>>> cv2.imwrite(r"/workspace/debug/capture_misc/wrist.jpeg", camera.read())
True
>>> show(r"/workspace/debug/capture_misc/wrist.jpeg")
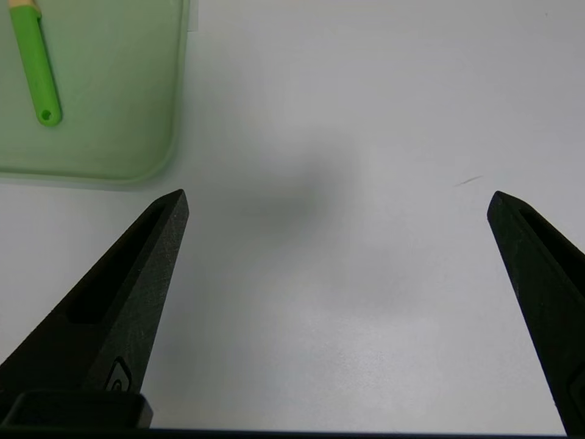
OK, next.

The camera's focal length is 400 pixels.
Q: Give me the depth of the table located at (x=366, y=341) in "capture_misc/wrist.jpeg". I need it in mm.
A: Estimated at 263 millimeters.
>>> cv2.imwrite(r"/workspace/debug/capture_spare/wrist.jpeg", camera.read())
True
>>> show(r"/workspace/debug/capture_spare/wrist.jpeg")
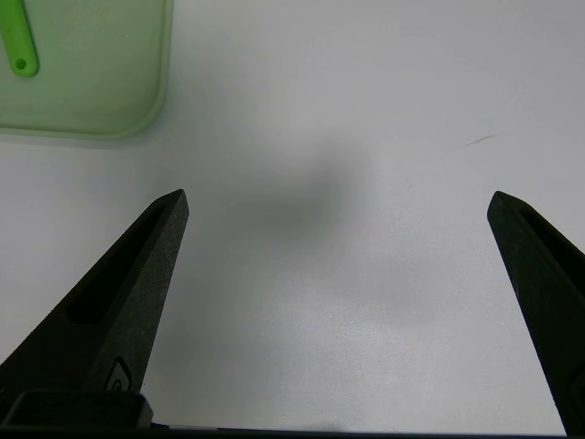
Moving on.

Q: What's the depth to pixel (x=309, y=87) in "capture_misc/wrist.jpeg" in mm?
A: Looks like 271 millimeters.
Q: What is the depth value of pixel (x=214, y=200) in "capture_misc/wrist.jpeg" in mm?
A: Depth: 266 millimeters.
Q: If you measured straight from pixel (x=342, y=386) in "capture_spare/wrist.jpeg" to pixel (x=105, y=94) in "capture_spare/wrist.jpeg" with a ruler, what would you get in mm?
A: Somewhere around 232 millimeters.
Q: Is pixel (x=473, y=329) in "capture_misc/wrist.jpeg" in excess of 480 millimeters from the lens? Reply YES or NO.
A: NO
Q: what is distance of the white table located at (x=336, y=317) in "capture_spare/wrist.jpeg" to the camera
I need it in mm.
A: The white table located at (x=336, y=317) in "capture_spare/wrist.jpeg" sits about 245 millimeters away.
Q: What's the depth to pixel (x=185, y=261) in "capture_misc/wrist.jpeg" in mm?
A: Roughly 264 millimeters from the viewpoint.
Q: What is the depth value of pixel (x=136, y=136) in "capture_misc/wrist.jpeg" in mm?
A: About 266 millimeters from the camera.
